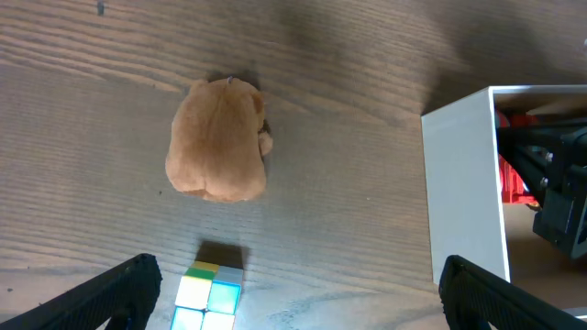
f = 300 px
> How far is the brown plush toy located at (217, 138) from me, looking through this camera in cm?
Around 22.6 centimeters
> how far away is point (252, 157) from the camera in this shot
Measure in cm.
Around 24.3 centimeters
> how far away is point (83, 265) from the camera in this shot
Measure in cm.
Around 28.4 centimeters
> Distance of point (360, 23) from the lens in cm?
Around 33.7 centimeters
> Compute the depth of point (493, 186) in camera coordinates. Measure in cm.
Around 24.0 centimeters
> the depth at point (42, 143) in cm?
Around 28.6 centimeters
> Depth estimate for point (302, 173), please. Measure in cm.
Around 31.7 centimeters
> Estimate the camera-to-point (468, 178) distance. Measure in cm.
Around 26.7 centimeters
